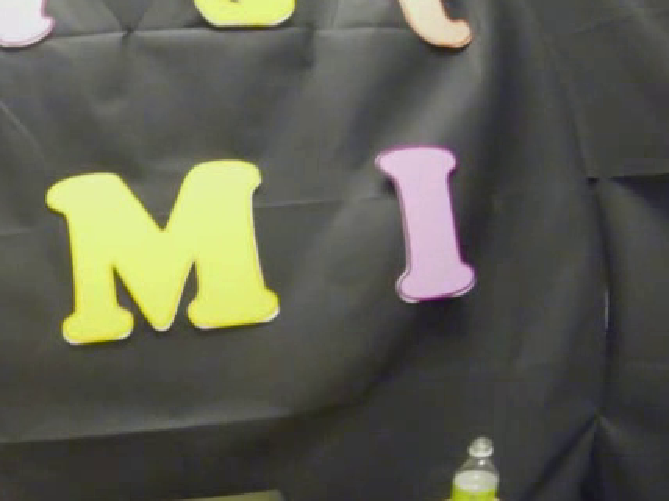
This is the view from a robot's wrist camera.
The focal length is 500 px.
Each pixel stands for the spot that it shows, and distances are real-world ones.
### Report the point-to-point distance between the spot at pixel (544, 467) and the spot at pixel (527, 341).
35.7 cm

### Distance of the spot at pixel (16, 117) relative to the spot at pixel (116, 495)?
74.9 cm

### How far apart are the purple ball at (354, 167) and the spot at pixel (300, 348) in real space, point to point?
This image doesn't seem to have a purple ball in it.

### Given 30 cm, is the green-labelled bottle nearer the camera than that?
nope

